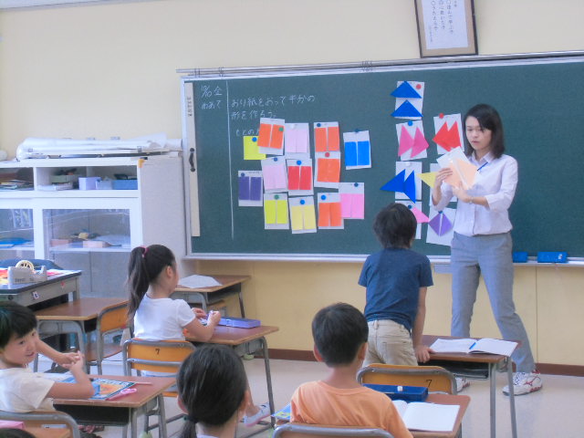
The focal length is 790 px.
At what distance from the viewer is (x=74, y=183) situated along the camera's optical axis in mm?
5738

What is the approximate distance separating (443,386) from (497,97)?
2.60m

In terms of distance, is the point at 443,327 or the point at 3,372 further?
the point at 443,327

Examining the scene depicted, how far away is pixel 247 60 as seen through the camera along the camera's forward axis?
5570mm

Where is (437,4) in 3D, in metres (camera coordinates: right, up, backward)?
(0.91, 1.34, -4.95)

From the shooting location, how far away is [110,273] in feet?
19.2

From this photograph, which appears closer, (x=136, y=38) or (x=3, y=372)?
(x=3, y=372)

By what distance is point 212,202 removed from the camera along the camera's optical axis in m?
5.62

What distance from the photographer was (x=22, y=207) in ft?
18.6

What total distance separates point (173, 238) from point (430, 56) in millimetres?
2147

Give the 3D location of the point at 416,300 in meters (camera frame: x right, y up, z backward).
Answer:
(0.54, -0.35, -3.41)

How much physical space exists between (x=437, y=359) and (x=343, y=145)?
2256 millimetres

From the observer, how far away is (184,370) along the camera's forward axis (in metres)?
1.91

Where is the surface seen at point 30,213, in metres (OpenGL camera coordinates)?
(-1.94, 0.04, -5.89)

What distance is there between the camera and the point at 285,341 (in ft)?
18.7

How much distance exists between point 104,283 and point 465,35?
3.10m

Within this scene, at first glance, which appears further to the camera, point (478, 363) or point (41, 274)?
point (41, 274)

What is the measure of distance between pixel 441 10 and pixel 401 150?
0.91 meters

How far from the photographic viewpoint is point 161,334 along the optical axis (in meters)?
3.72

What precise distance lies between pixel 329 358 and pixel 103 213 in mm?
3786

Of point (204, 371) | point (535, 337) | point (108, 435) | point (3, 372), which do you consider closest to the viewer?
point (204, 371)

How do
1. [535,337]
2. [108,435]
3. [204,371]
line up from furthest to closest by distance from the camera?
1. [535,337]
2. [108,435]
3. [204,371]

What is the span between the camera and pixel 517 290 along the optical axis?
5.10m
